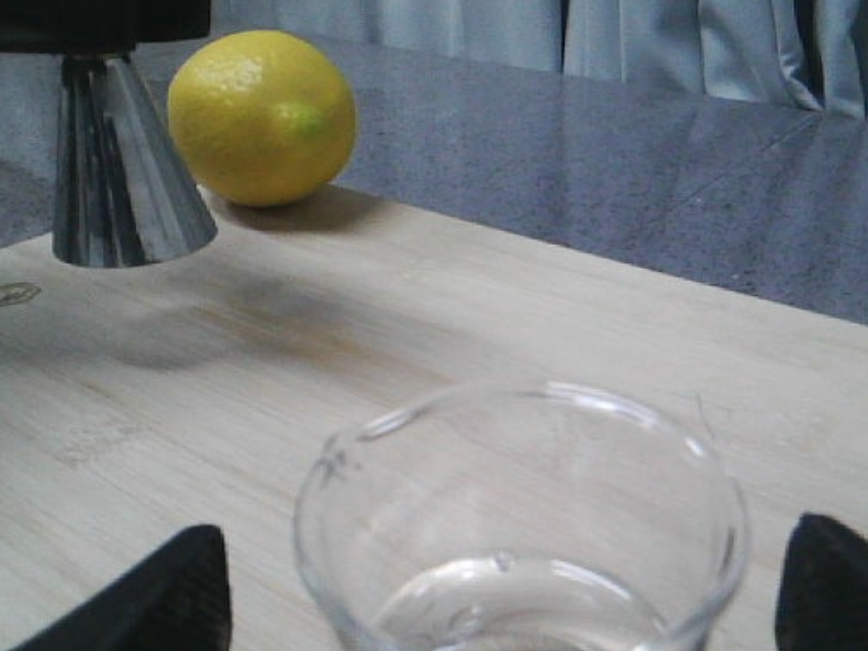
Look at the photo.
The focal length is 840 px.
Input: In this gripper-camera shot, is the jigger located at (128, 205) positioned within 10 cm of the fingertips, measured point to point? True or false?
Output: False.
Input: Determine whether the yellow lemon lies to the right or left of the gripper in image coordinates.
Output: Left.
